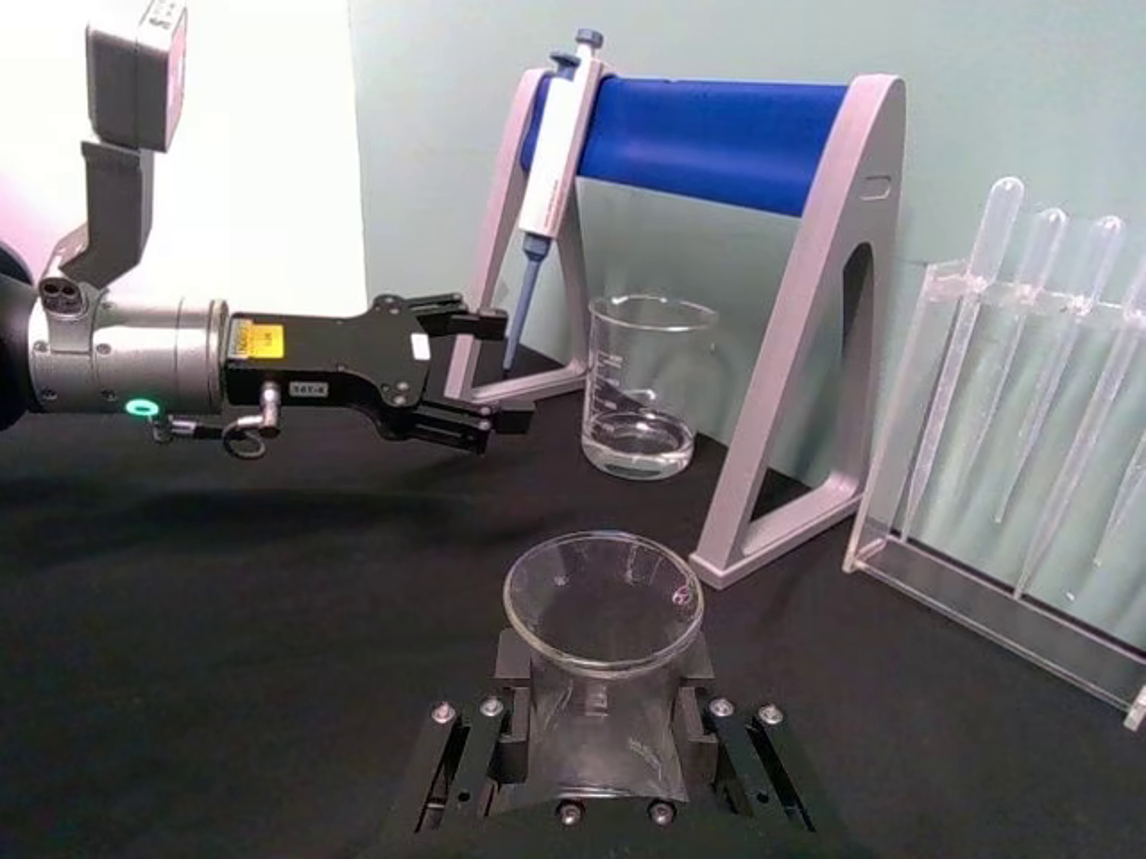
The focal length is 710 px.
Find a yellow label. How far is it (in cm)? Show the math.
Position in the image: (256, 340)
Endpoints: (236, 337), (282, 342)
Size in the image = √((282 - 236)² + (342 - 337)²) = 46 px
Real size ≈ 2.1 cm
Distance from the camera = focal length · real size / size in the image = 710 · 2.1 / 46 = 32.4 cm
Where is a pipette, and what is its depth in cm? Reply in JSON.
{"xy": [1005, 201], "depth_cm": 33.5}
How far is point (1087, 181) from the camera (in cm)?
35.6
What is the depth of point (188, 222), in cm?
90.6
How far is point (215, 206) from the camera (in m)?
0.915
